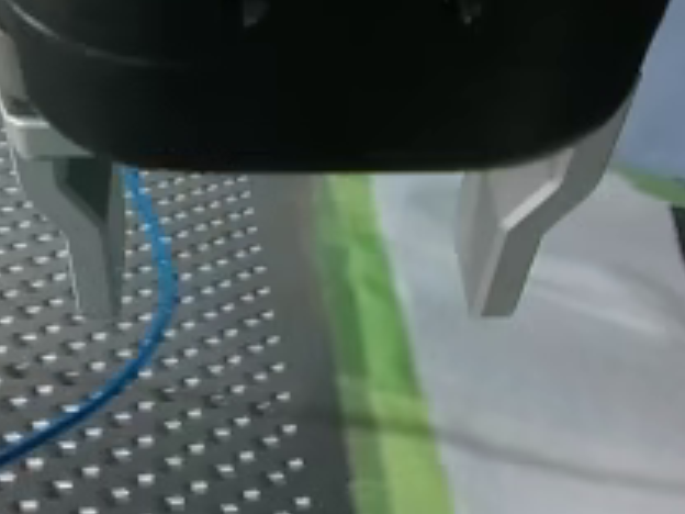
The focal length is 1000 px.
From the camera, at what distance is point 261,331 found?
0.459 m

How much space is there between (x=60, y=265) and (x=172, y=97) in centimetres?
38.1

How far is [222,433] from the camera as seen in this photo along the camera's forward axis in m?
0.391

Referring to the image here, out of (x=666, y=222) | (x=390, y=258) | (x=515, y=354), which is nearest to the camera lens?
(x=515, y=354)

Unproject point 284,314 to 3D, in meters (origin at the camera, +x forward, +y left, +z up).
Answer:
(0.477, 0.027, -0.028)

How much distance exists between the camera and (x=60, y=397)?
374 mm

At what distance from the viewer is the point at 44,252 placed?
454 mm

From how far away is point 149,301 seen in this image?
44.9 cm

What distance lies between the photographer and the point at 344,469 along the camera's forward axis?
39.6cm

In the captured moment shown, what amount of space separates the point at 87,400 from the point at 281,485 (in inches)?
3.17

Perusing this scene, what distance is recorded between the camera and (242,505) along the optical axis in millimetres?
360

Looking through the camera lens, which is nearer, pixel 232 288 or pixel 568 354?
pixel 232 288

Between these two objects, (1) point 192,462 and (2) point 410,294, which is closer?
(1) point 192,462

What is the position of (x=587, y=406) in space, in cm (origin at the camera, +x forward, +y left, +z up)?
(51.4, -12.0, -7.4)

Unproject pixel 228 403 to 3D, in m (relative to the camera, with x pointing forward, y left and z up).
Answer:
(0.406, 0.046, -0.060)

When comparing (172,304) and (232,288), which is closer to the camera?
(172,304)

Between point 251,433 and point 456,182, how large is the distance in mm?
342

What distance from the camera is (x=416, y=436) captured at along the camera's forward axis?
43.2 centimetres

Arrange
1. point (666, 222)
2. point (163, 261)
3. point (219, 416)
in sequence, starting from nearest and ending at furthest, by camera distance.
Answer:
point (219, 416) < point (163, 261) < point (666, 222)

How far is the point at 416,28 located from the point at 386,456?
34.3cm

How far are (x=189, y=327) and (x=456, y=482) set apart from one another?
13.2 centimetres

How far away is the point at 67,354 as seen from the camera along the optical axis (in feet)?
1.329

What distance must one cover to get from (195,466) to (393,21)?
305 mm
